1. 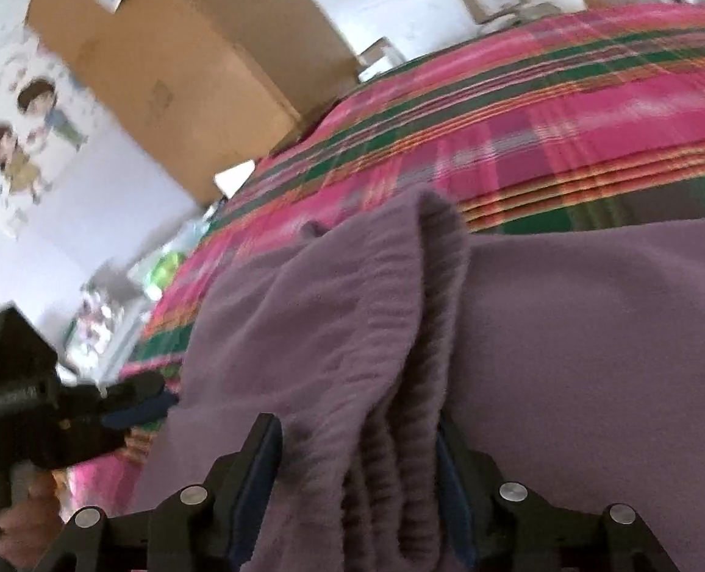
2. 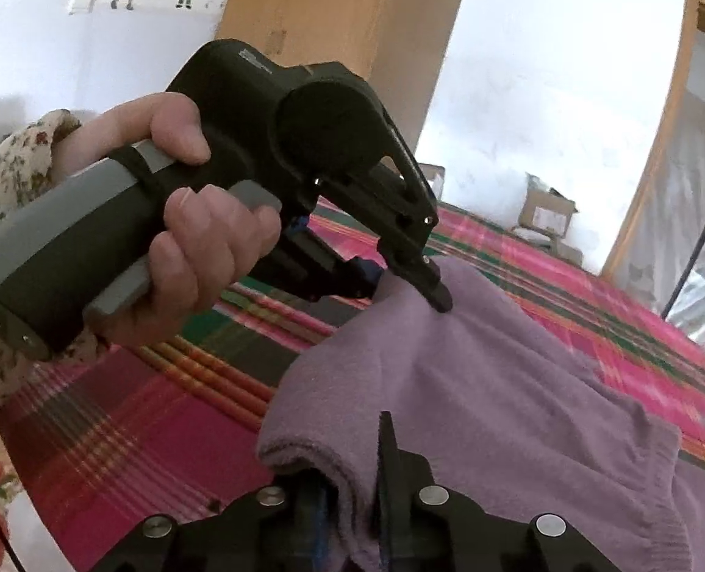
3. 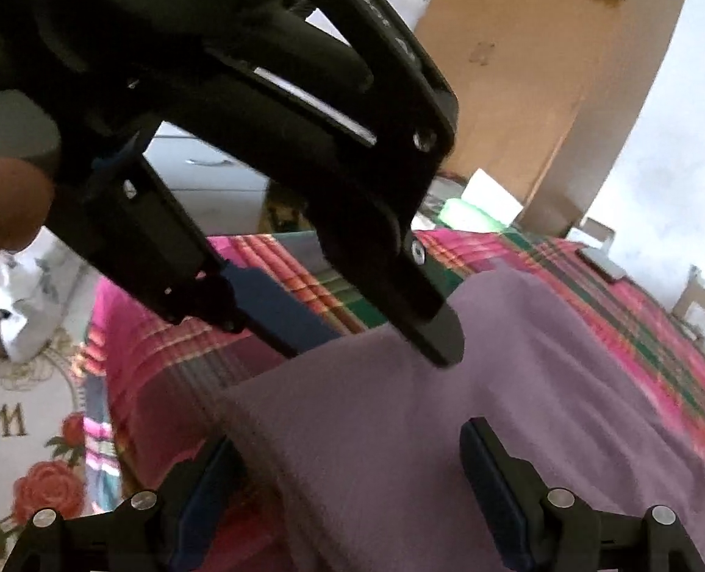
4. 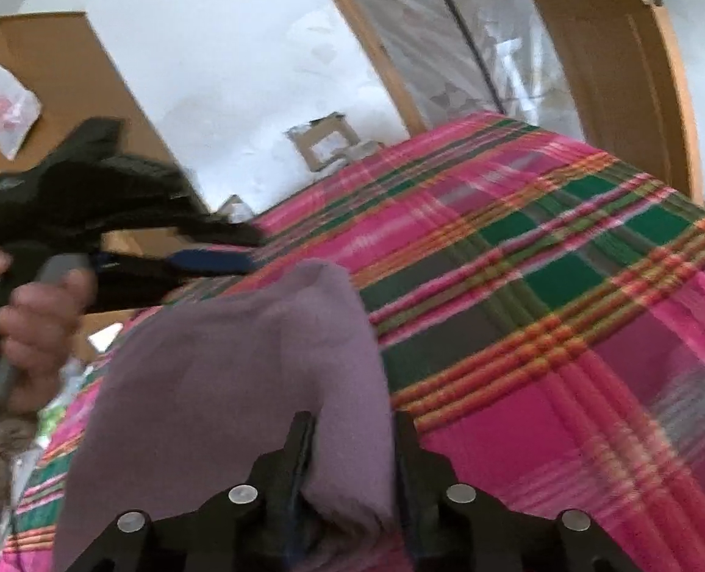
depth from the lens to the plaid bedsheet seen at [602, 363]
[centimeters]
13
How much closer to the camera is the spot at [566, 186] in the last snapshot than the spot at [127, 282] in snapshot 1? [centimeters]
116
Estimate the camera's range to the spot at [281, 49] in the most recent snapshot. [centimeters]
127
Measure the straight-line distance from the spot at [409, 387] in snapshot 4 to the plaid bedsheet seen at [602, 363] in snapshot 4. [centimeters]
9
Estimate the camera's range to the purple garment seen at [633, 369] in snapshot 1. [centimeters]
8
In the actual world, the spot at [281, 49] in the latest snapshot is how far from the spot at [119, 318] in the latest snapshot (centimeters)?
125
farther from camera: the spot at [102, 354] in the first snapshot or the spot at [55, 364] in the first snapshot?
spot at [102, 354] in the first snapshot
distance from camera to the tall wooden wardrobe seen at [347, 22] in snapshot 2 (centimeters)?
103
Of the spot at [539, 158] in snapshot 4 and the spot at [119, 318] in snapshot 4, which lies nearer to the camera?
spot at [539, 158] in snapshot 4
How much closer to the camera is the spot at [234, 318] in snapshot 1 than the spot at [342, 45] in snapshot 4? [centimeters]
106
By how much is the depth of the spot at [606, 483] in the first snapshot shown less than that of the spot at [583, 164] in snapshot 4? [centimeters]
20
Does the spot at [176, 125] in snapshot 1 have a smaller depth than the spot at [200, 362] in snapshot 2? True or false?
False.
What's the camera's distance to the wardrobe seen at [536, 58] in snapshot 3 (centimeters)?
95
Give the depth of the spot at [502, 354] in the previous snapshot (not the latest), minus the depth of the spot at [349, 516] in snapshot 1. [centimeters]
7
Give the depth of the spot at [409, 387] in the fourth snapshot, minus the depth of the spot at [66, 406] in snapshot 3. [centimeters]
-17
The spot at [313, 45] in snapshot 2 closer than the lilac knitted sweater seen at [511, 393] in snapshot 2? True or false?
False.
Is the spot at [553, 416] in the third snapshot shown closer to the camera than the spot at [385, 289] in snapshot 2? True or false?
True.
